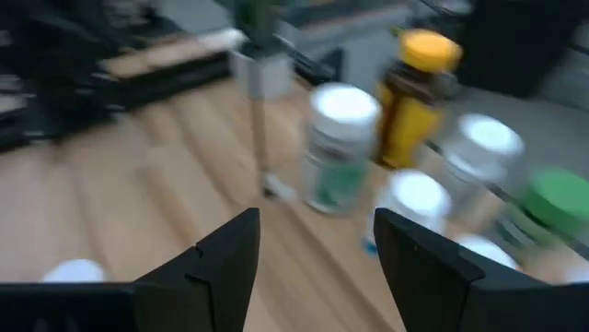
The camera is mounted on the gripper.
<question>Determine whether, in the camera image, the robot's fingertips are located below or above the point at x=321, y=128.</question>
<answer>Below</answer>
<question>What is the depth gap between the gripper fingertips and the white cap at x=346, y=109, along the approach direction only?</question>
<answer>Approx. 13.8 centimetres</answer>
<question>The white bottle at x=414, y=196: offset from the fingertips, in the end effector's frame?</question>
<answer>Right: 7.8 centimetres, then down: 4.1 centimetres, then forward: 10.2 centimetres</answer>
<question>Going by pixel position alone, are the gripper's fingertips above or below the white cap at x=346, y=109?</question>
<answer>Below</answer>
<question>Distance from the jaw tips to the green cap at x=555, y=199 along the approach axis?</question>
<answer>Approx. 8.7 centimetres</answer>
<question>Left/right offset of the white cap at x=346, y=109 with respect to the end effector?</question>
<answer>Right: 3.0 centimetres</answer>
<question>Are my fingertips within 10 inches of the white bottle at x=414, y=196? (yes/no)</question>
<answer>Yes</answer>
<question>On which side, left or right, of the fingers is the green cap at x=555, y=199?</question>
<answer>Right</answer>
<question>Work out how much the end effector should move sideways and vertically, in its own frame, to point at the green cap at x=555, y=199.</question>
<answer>Right: 16.9 centimetres, then down: 3.6 centimetres</answer>
